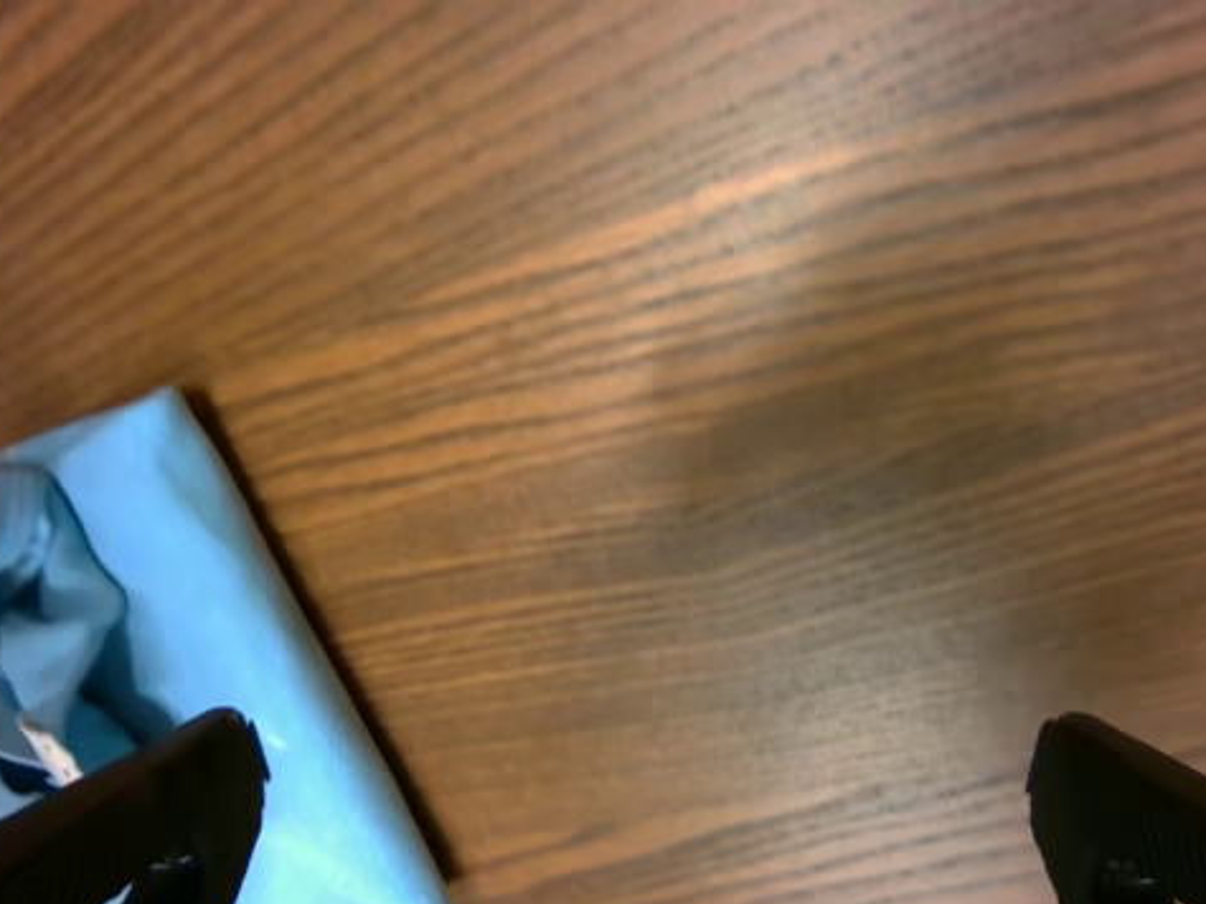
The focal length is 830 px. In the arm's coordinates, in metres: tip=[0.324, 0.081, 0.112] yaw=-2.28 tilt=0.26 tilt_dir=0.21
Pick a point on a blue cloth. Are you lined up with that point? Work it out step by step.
Blue cloth: at (120, 598)
Where the gripper would land: (746, 467)
Error right in the picture ≈ -0.179 m
Error up in the picture ≈ -0.047 m
Picture right, in the arm's axes = (cos(yaw), sin(yaw)) = (cos(-2.28), sin(-2.28)) = (-0.651, -0.759)
Picture up, in the arm's axes = (-sin(yaw), cos(yaw)) = (0.759, -0.651)
Move = error right × picture right + error up × picture up = -0.179 × (-0.651, -0.759) + (-0.047) × (0.759, -0.651) = (0.081, 0.166) m
Goal = tip + move = (0.324, 0.081) + (0.081, 0.166) = (0.405, 0.247) m
Length of the move = √(0.081² + 0.166²) = 0.185 m
Lined up (within 0.02 m)? 0.185 ≥ 0.02, so no
